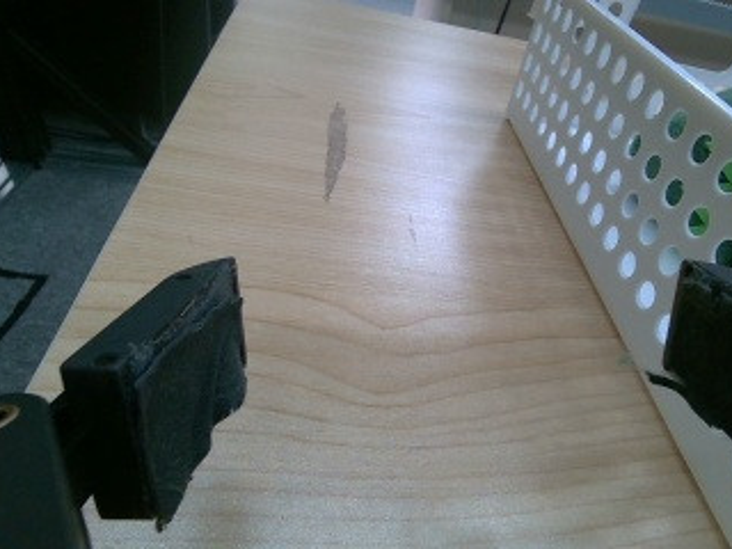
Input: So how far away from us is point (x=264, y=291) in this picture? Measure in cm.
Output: 16.6 centimetres
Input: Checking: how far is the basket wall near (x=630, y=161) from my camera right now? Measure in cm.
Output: 17.7 centimetres
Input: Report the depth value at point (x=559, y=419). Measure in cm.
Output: 14.8 centimetres
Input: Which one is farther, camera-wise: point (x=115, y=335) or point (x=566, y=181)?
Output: point (x=566, y=181)
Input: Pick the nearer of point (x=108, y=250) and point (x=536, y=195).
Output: point (x=108, y=250)
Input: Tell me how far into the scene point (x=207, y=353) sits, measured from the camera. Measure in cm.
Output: 8.1 centimetres
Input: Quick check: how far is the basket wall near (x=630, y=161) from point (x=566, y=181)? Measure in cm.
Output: 4.8 centimetres
